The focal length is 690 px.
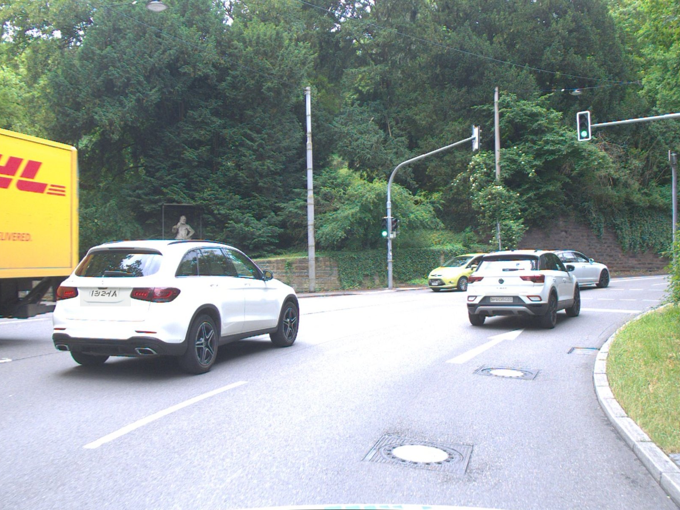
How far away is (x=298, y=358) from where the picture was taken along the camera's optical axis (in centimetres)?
1005

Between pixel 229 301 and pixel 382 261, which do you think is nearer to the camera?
pixel 229 301

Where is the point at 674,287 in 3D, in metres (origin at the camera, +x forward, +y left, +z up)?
(9.72, -4.74, -0.45)

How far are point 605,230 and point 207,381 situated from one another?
35587mm

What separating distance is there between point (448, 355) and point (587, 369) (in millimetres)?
2064

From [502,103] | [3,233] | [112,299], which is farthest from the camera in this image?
[502,103]

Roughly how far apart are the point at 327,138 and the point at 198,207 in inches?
403

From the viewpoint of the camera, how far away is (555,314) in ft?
46.2

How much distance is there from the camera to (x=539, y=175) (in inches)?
1477

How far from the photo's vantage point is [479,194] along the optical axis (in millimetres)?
36603

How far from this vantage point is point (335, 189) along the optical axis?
34776mm

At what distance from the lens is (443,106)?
39117mm

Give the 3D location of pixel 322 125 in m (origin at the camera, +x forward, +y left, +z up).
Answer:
(43.08, 1.09, 7.76)

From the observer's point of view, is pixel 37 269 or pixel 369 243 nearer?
pixel 37 269

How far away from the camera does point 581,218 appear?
128 feet

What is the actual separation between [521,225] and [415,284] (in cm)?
690

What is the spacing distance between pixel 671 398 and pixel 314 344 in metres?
6.41

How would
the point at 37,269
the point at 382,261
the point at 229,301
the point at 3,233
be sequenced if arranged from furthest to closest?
the point at 382,261 > the point at 37,269 > the point at 3,233 > the point at 229,301

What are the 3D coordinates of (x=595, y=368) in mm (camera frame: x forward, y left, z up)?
(9507, -3539, -1493)

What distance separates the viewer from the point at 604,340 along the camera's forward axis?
39.9 ft

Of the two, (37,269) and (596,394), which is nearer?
(596,394)

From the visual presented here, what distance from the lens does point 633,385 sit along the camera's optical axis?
24.1 feet

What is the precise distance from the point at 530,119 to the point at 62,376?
32572 millimetres
